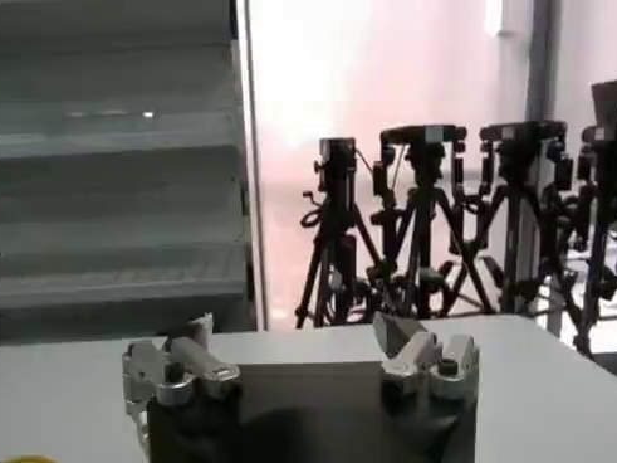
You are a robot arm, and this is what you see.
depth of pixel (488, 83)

~5 ft.

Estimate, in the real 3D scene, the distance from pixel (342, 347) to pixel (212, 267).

~2 ft.

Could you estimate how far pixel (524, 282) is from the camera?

~4 ft.

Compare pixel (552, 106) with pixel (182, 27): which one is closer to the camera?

Pixel (182, 27).

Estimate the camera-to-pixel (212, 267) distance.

~4 ft.

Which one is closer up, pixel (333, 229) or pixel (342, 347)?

Pixel (342, 347).

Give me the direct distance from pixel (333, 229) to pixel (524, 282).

~2 ft.

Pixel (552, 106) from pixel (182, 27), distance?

~4 ft.

